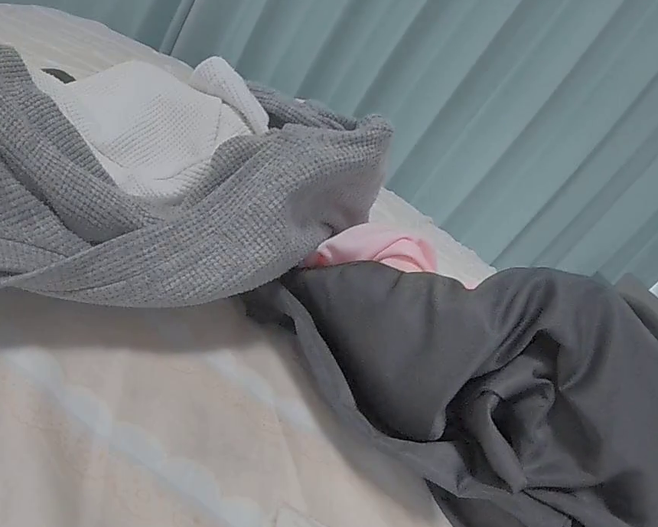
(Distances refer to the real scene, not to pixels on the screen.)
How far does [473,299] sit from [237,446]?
0.127 metres

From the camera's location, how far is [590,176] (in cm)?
113.7

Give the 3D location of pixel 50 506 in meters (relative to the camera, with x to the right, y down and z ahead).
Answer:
(-0.099, 0.078, 0.102)

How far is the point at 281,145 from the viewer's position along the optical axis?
211mm

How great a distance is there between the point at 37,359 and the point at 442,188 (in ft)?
3.847

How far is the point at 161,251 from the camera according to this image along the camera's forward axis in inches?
6.74

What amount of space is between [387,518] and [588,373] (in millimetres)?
125

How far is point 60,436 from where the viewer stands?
0.413ft

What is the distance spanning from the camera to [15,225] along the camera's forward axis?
0.475 feet

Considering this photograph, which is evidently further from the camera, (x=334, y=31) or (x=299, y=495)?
(x=334, y=31)

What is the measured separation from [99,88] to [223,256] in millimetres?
149

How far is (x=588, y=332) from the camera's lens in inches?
6.13

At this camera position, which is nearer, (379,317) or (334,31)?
(379,317)

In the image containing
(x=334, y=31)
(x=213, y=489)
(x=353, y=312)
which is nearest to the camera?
(x=213, y=489)

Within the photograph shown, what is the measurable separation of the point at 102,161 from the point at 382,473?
0.233 metres

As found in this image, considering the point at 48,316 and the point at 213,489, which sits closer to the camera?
the point at 213,489

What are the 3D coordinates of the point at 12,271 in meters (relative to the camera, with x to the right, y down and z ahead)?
(-0.123, -0.005, 0.133)

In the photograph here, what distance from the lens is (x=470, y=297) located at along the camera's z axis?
0.555 feet

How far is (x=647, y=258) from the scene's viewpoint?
118.2 cm

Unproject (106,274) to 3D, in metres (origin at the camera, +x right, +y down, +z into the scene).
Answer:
(-0.091, 0.000, 0.152)

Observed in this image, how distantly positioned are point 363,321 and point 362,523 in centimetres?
10.3

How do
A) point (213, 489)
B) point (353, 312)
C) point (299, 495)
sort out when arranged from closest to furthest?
point (213, 489) → point (299, 495) → point (353, 312)

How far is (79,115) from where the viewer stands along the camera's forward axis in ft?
0.661
